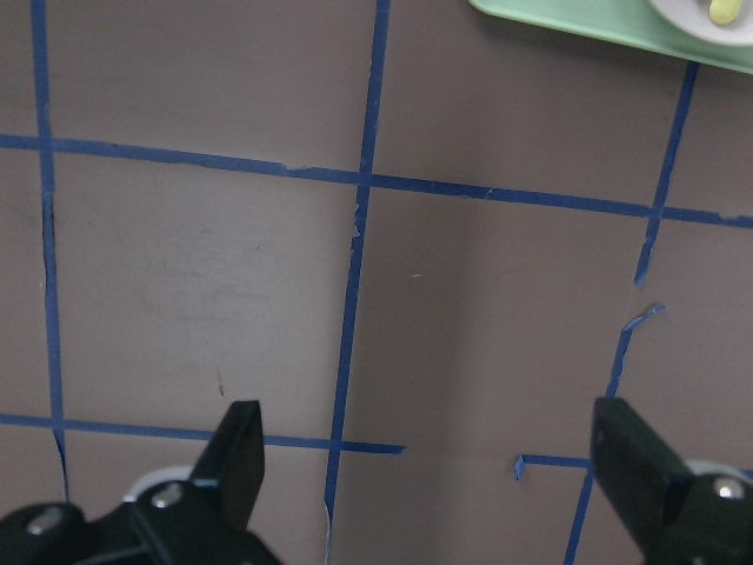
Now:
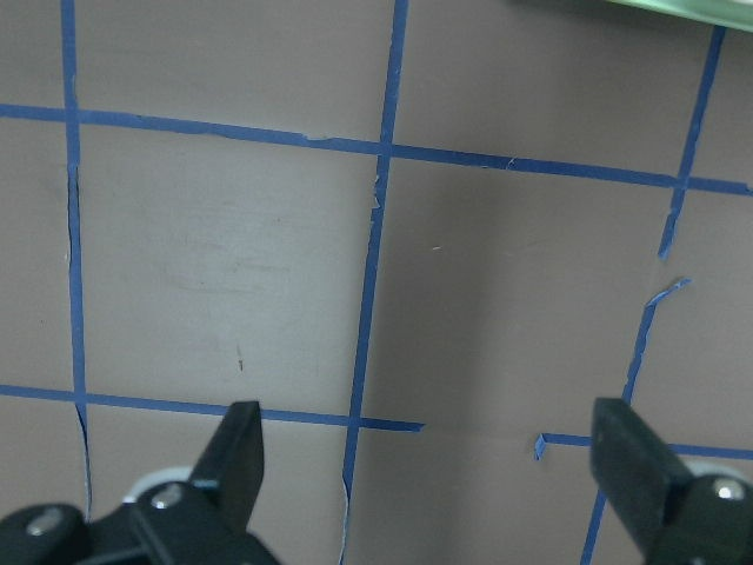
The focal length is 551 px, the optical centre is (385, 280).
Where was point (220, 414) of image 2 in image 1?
[204, 436]
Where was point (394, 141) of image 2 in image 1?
[374, 171]
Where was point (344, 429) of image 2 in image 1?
[325, 452]
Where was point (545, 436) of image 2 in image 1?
[524, 457]
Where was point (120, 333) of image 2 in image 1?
[98, 361]
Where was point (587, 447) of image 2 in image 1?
[567, 467]
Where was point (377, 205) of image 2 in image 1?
[357, 233]
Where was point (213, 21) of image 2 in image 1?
[190, 51]
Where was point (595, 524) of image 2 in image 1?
[572, 540]
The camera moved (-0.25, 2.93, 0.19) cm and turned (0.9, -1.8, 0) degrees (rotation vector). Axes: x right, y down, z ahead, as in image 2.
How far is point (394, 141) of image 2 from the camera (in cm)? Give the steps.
Match in image 1: (374, 171)
Lens distortion: small
Without the rotation = (374, 171) rotated by (-0.9, 1.8, 0) degrees = (391, 180)
Parallax in y = 180 − 141 = 39 px
Pixels from centre = 180 − 280 = -100 px
Depth = (focal length × move down − pixels from centre × move ahead) / parallax = (551 × 2.93 − (-100) × 0.19) / 39 = (1614.43 − (-19)) / 39 = 1633.43 / 39 = 41.9 cm
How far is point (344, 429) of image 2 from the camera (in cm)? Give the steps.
Match in image 1: (325, 452)
Lens distortion: small
Without the rotation = (325, 452) rotated by (-0.9, 1.8, 0) degrees = (342, 461)
Parallax in y = 461 − 429 = 32 px
Pixels from centre = 461 − 280 = 181 px
Depth = (focal length × move down − pixels from centre × move ahead) / parallax = (551 × 2.93 − 181 × 0.19) / 32 = (1614.43 − 34.39) / 32 = 1580.04 / 32 = 49.4 cm
